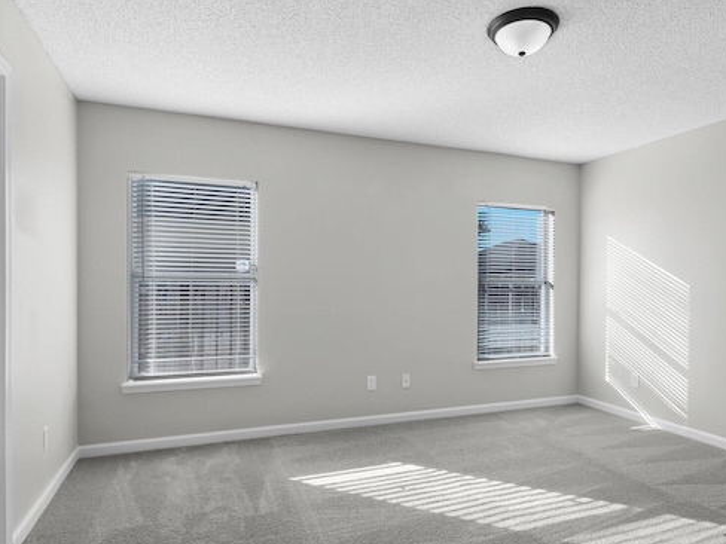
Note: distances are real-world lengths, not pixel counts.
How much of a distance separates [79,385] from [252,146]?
85.5 inches

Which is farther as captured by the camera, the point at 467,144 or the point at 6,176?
the point at 467,144

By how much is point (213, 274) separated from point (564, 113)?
292 cm

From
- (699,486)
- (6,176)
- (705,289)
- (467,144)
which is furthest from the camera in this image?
(467,144)

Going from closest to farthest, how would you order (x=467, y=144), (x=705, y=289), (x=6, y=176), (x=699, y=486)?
(x=6, y=176) → (x=699, y=486) → (x=705, y=289) → (x=467, y=144)

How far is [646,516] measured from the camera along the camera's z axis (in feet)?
7.96

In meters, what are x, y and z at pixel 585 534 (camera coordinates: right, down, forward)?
(1.10, 1.29, 2.25)

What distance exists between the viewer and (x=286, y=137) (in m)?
3.94

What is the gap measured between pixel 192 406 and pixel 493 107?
10.3ft

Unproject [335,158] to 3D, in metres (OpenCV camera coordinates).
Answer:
(-0.23, -0.96, 4.08)

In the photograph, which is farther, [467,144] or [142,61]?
[467,144]

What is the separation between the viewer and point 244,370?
3.81 m

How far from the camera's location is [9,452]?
207cm

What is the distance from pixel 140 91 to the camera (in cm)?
328

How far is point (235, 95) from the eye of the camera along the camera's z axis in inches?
131

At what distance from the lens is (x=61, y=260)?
2.98m

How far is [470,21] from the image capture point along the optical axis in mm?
2363

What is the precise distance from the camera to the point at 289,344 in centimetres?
387

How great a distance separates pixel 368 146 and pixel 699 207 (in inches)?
108

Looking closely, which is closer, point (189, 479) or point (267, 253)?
point (189, 479)

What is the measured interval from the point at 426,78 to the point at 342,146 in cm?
124

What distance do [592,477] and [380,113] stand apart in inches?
115

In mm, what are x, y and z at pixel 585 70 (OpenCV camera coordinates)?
(1332, -1200, 2855)
